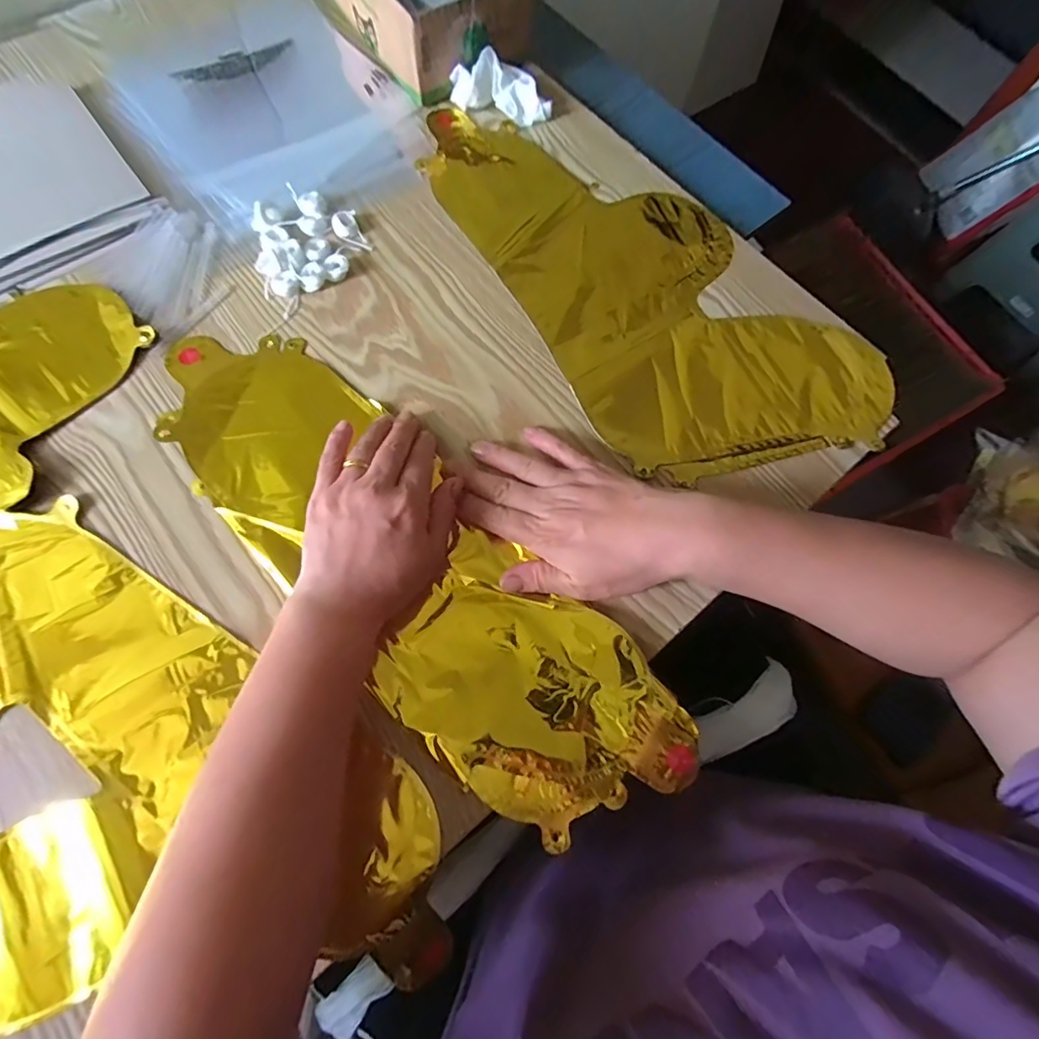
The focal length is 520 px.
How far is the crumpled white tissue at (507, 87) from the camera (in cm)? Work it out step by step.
Edge pixels: (457, 64), (539, 122)
Physical span ~ 9.2 cm
Span in the image = sqrt((539 - 457)**2 + (122 - 64)**2) = 100 px
Depth = focal length * physical span / span in the image = 520 * 9.2 / 100 = 47.8 cm
